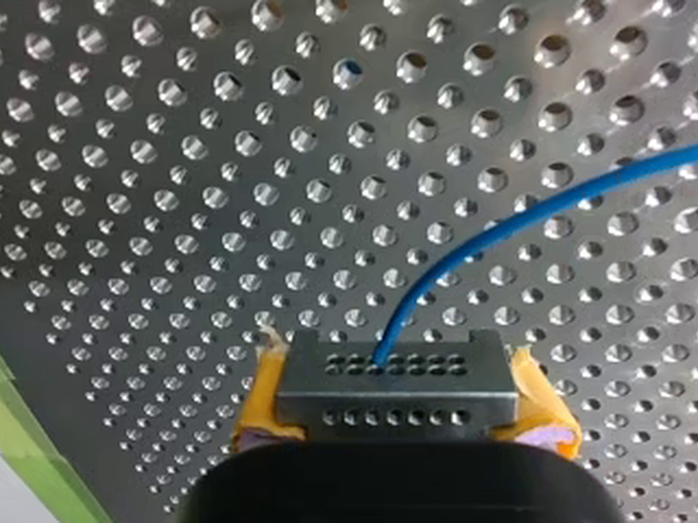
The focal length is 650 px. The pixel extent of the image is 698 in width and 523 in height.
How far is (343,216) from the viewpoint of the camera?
23.6 cm

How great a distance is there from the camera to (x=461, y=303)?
24.8cm

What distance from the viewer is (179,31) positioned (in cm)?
20.7

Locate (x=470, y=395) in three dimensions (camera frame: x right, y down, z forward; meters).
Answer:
(0.020, 0.022, 0.108)

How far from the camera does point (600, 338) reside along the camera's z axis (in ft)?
0.799

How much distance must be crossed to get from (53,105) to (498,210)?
15.7cm

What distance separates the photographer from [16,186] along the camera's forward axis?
0.262 metres

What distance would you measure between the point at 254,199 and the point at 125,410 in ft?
0.546

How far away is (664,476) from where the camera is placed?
0.288m

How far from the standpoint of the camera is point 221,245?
0.257 metres

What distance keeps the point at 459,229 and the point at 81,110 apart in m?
0.137

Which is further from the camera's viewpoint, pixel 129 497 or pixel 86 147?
pixel 129 497

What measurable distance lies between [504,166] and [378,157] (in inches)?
1.63

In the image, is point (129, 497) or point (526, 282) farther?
point (129, 497)

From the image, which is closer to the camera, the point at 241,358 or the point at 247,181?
the point at 247,181

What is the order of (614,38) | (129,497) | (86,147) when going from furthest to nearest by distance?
(129,497)
(86,147)
(614,38)

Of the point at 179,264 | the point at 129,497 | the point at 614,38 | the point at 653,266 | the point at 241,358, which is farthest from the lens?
the point at 129,497

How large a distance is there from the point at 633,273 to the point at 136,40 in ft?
0.593

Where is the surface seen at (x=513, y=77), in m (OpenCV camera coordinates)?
(0.048, -0.054, 0.191)

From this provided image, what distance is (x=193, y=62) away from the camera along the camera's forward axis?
0.214m

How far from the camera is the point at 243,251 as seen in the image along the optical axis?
257 mm

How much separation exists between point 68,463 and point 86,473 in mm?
12

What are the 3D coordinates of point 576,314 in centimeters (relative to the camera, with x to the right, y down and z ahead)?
(8.5, 2.0, 23.9)
